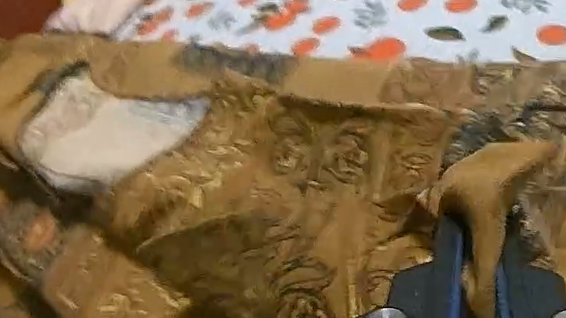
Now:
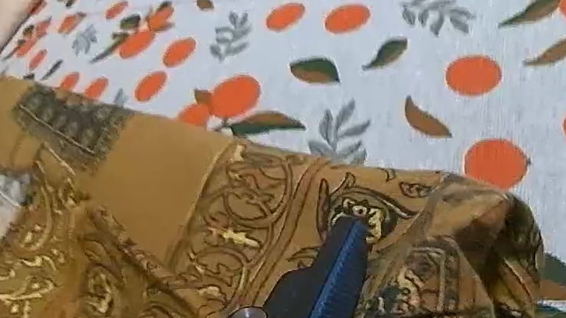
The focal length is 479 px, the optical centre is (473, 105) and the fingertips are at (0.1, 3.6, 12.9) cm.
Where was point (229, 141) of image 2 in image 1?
[402, 64]
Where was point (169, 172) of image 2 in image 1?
[352, 80]
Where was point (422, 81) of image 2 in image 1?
[522, 39]
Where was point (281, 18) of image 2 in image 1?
[409, 4]
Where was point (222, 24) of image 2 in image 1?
[359, 7]
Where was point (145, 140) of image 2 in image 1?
[322, 68]
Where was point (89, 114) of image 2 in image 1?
[259, 58]
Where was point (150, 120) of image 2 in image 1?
[325, 59]
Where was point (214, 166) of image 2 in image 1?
[390, 72]
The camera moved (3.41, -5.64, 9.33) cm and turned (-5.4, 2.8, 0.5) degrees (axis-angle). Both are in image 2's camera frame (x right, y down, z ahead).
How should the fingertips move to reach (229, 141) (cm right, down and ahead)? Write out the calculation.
In image 1: (402, 64)
Lens distortion: too large to triangulate
Depth by eye: about 15.0 cm
Right of the camera: about -8.4 cm
Down from the camera: about 1.2 cm
From the fingertips = (right, down, depth) - fingertips = (-8.4, 1.2, 15.0) - (0.1, 3.6, 12.9) = (-8.5, -2.4, 2.1) cm
If I closed now, would that point be between the fingertips? no
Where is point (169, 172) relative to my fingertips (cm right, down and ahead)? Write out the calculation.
In image 1: (352, 80)
Lens distortion: too large to triangulate
Depth by eye: about 14.7 cm
Right of the camera: about -11.0 cm
Down from the camera: about 2.4 cm
From the fingertips = (right, down, depth) - fingertips = (-11.0, 2.4, 14.7) - (0.1, 3.6, 12.9) = (-11.1, -1.2, 1.8) cm
If I closed now, would that point be between the fingertips? no
